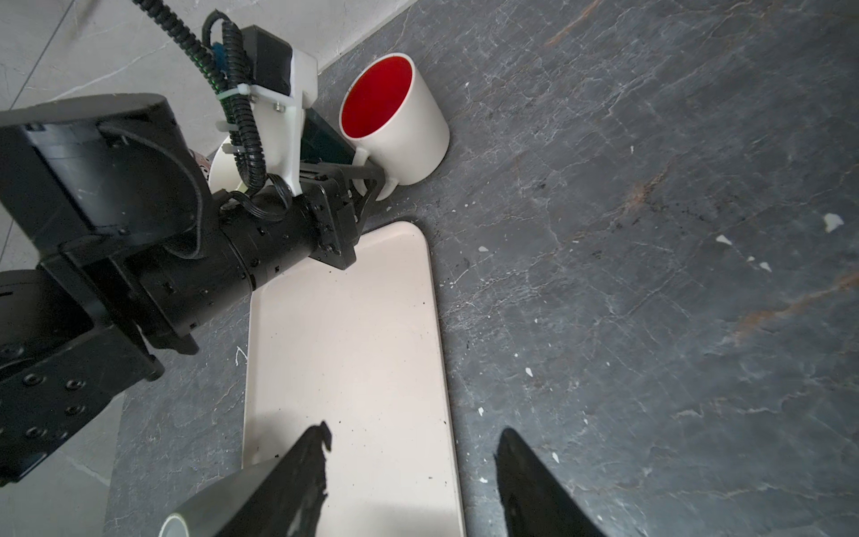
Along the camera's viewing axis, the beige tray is 13 inches out.
